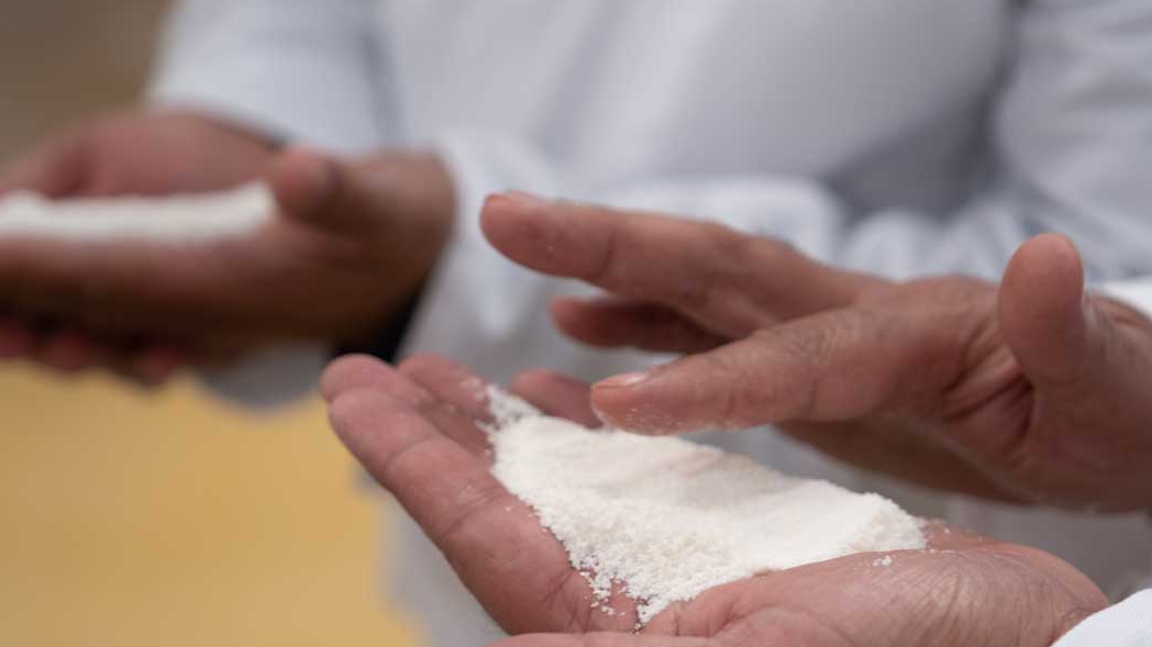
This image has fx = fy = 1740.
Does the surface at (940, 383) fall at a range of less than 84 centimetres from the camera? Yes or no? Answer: yes
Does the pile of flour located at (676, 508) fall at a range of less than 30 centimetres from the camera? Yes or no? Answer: no
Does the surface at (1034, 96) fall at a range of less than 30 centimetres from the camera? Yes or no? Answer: no
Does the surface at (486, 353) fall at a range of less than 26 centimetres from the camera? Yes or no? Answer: no
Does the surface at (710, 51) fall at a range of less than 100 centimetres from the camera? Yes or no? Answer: yes
